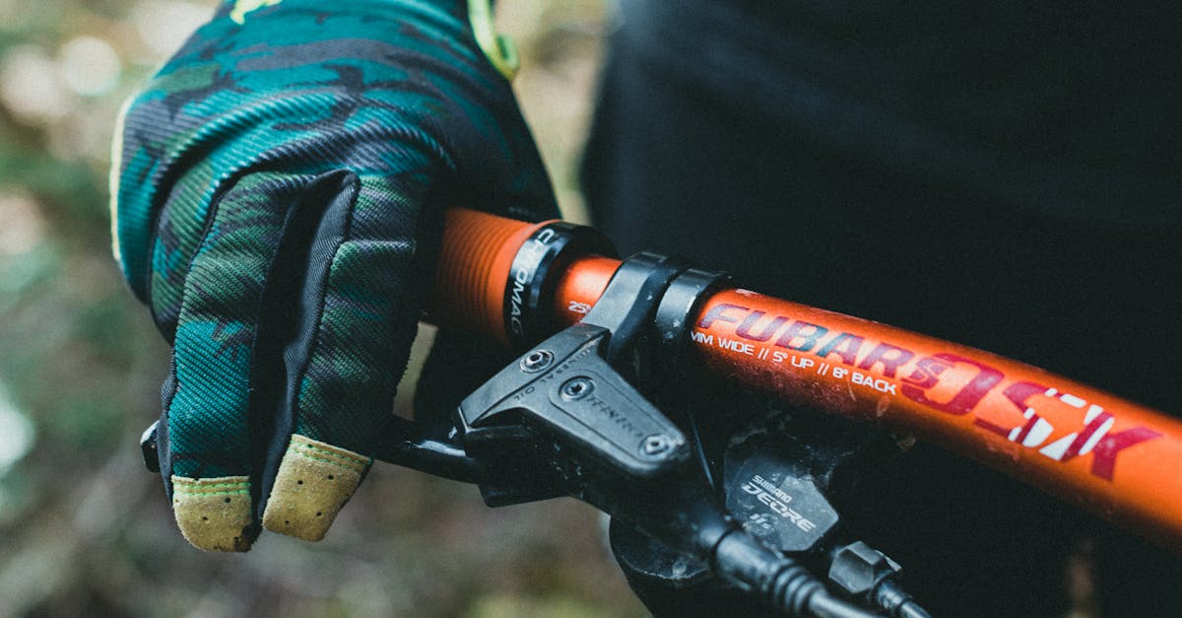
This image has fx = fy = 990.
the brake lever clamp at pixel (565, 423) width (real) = 38mm
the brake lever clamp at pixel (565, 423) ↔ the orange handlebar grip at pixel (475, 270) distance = 70mm
